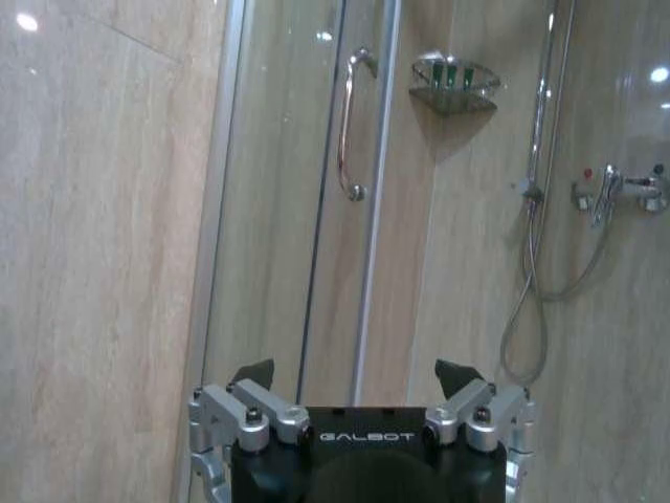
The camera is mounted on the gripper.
Give me the depth of the spot at pixel (493, 330). Round it. Its depth is about 114 centimetres.
Give me the depth of the spot at pixel (148, 65). Round it. Its depth is about 70 centimetres.
Give me the depth of the spot at pixel (103, 99). Round it. Its depth is about 66 centimetres.
Give me the depth of the spot at pixel (456, 44). Round it. Its depth is about 135 centimetres.
Give me the depth of the spot at pixel (236, 306). Round it. Its depth is about 70 centimetres.
Give me the depth of the spot at pixel (494, 118). Round it. Its depth is about 120 centimetres.
What's the length of the vector from the spot at pixel (143, 425) to the spot at pixel (456, 44)? Round it. Just about 141 centimetres.
How much distance separates the camera from the spot at pixel (143, 425)? Round it. The depth is 76 centimetres.
